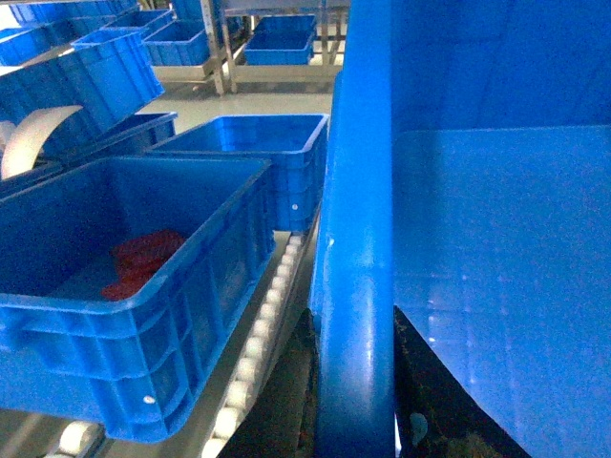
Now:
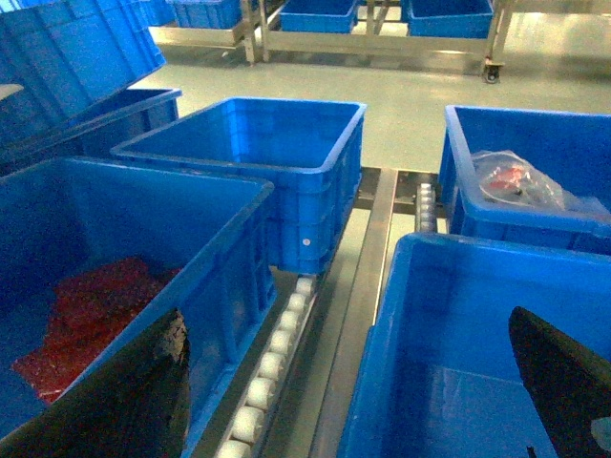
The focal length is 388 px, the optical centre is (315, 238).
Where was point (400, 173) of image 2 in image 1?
hidden
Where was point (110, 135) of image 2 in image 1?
[129, 147]
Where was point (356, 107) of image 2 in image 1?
[321, 117]
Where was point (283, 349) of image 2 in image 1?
[286, 274]
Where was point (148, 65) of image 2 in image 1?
[152, 93]
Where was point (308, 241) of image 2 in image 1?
[296, 206]
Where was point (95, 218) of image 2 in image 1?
[134, 202]
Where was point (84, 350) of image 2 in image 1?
[149, 279]
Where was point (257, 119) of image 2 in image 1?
[242, 132]
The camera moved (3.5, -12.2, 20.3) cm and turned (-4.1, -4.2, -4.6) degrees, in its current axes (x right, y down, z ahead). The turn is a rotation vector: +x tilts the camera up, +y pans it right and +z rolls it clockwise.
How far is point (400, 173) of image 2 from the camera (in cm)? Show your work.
Match in image 1: hidden, so can't triangulate
Depth by eye ≈ 90.5 cm
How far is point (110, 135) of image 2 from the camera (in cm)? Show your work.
Match in image 1: (129, 147)
Lens distortion: small
With the camera's turn undone = (129, 147) rotated by (4.1, 4.2, 4.6) degrees = (168, 107)
Parallax in x = 168 - 110 = 58 px
Pixels from centre = 168 - 315 = -147 px
Depth = (focal length * move right - pixels from centre * move ahead) / parallax = (388 * 3.5 - (-147) * 20.3) / 58 = (1358 - (-2984.1)) / 58 = 4342.1 / 58 = 74.9 cm
